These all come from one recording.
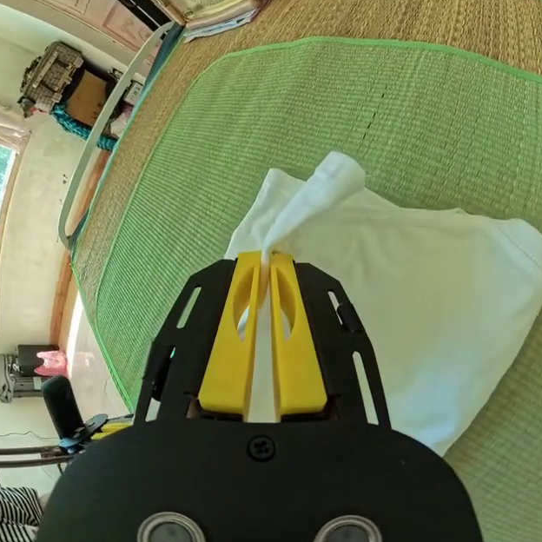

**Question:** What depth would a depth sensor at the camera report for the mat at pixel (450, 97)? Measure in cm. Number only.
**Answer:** 19.2

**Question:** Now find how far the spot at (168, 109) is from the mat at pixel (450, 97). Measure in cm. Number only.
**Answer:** 64.1

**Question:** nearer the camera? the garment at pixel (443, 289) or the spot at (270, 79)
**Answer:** garment at pixel (443, 289)

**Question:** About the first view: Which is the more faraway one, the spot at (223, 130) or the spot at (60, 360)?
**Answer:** spot at (60, 360)

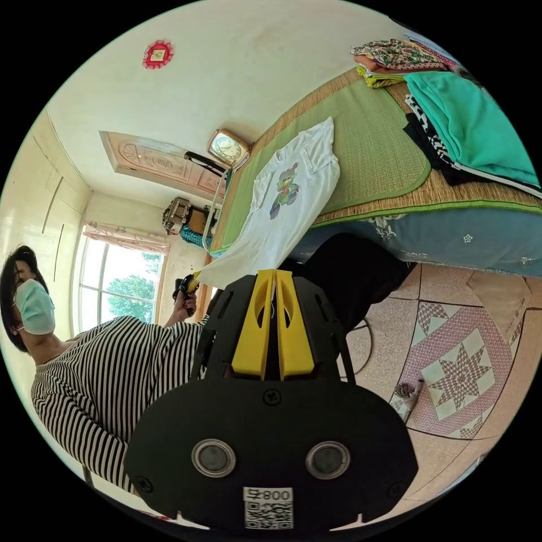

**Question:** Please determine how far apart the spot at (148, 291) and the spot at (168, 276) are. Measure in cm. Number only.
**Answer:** 61.9

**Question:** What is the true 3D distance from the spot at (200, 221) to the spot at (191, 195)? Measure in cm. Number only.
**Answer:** 56.2

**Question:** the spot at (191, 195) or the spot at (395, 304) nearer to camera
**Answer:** spot at (395, 304)

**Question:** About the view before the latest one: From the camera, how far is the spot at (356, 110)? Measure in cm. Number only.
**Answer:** 25.7

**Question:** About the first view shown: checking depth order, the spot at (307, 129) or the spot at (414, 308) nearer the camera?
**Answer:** spot at (414, 308)

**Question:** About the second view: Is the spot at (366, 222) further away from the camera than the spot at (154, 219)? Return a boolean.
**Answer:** false

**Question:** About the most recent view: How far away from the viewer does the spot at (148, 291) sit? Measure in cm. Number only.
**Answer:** 293.1

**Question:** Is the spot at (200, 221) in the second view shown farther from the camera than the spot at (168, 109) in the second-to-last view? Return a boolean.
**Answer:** true

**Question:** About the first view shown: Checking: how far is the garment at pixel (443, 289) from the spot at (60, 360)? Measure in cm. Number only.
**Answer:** 407.6

